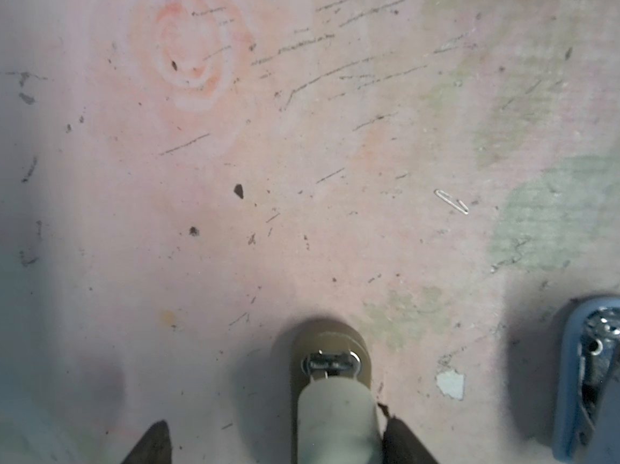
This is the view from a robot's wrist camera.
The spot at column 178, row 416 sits 13.8 centimeters from the camera.
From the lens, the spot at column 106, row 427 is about 13.9 centimeters away.
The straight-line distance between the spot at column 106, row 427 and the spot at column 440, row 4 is 18.4 centimeters.
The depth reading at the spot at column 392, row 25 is 11.1 centimeters.
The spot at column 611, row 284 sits 13.2 centimeters from the camera.
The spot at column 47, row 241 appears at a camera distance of 12.2 centimeters.
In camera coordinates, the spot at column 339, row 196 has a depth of 12.2 centimeters.
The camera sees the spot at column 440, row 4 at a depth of 11.1 centimeters.
